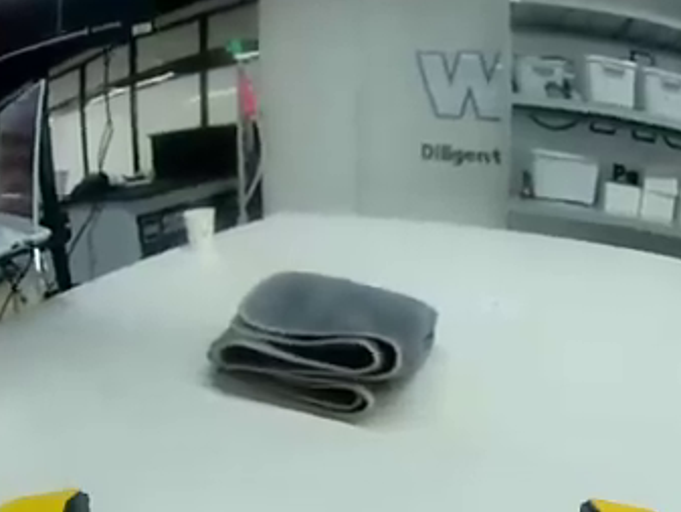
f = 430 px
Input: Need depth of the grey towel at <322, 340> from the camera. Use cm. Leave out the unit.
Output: 36.3
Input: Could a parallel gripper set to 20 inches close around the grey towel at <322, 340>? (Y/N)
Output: Y
